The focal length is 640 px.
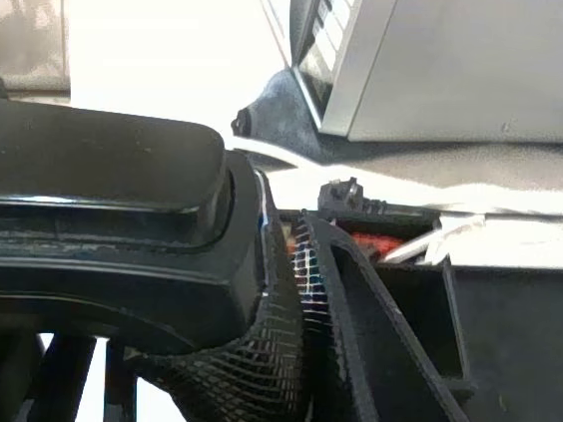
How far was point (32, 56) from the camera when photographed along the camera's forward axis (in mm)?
1667

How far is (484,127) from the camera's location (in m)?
0.652

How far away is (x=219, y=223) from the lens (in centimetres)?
8.1

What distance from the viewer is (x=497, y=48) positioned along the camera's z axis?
58.9cm

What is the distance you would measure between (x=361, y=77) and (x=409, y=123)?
0.078m

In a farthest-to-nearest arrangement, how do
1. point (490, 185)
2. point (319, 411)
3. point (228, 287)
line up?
point (490, 185)
point (319, 411)
point (228, 287)

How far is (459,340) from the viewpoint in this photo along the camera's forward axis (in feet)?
1.367

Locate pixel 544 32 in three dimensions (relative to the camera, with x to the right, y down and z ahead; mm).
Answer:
(215, -146, 594)

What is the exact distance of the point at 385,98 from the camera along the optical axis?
58.9 cm

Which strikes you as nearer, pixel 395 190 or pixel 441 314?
pixel 441 314

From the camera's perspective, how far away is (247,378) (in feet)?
0.277

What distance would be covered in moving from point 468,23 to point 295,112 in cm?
15.8

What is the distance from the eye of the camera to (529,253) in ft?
1.966

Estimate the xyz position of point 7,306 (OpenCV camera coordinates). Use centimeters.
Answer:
(-3.4, 1.2, 7.5)

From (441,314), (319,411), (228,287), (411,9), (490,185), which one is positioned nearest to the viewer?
(228,287)

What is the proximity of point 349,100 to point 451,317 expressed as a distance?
0.231m

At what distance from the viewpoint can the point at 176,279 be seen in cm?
7.4

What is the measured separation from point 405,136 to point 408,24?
0.380 feet

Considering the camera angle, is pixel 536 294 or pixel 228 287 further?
pixel 536 294

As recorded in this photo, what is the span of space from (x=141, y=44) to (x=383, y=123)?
284 mm

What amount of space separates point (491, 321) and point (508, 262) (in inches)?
2.99

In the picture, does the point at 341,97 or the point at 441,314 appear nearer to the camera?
the point at 441,314

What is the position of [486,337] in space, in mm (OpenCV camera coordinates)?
(154, 98, 517)
